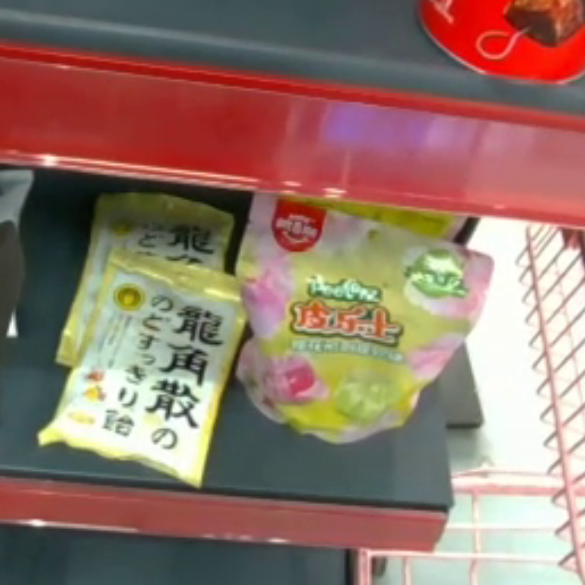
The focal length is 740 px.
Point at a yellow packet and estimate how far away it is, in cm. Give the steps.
Position in the image: (137, 413)
Endpoints: (88, 345), (225, 384)
Size in the image = √((225 − 88)² + (384 − 345)²) = 142 px
True size ≈ 11.8 cm
Distance from the camera = focal length × true size ÷ size in the image = 740 × 11.8 ÷ 142 = 61.5 cm
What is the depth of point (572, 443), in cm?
50.3
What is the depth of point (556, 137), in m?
0.27
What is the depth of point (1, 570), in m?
0.90
